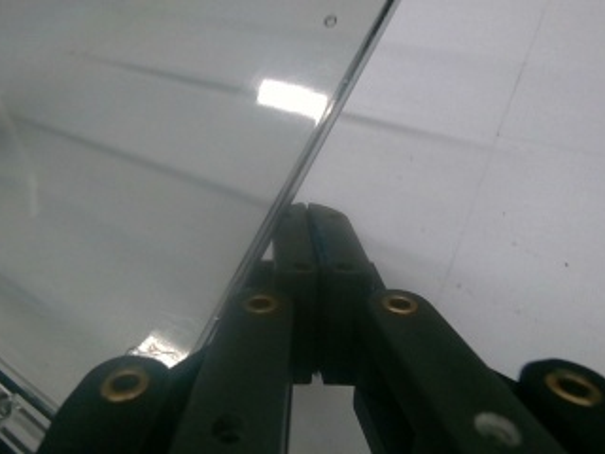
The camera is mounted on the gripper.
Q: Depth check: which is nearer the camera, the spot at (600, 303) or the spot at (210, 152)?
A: spot at (600, 303)
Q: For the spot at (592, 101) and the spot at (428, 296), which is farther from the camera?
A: spot at (592, 101)
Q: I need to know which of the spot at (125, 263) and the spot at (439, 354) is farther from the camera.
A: spot at (125, 263)
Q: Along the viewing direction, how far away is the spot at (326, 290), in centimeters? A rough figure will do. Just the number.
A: 8
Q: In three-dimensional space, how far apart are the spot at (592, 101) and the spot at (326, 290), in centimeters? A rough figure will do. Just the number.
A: 16
